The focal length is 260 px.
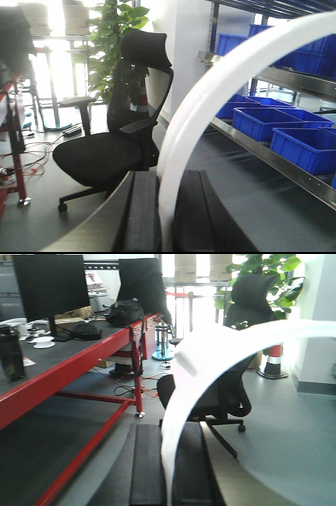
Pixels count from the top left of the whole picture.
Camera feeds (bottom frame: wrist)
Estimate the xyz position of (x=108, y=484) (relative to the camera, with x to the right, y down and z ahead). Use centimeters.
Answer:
(-1.7, 3.2, 7.5)

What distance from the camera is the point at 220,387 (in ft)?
5.069

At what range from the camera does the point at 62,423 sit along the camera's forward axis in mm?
2169

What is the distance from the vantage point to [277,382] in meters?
2.860

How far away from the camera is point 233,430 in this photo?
206.6 cm

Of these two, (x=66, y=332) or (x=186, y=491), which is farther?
(x=66, y=332)

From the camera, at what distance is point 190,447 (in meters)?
0.093

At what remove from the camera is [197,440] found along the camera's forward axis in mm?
97

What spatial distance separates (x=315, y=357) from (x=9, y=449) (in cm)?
272.8

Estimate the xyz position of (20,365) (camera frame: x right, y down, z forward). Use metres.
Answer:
(-0.527, -0.028, 0.933)

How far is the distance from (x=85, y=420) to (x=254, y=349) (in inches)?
89.76

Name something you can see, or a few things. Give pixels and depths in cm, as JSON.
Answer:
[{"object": "red workbench", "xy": [78, 364], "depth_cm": 113.8}, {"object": "monitor", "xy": [49, 285], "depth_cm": 136.8}]

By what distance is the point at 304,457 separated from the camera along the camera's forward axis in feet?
5.818

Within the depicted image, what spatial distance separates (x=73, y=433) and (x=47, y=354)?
105.5 centimetres

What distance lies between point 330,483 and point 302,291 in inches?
73.40

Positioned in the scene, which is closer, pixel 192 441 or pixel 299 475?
pixel 192 441

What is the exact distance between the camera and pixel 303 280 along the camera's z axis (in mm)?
2660

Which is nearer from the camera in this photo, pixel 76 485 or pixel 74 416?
pixel 76 485
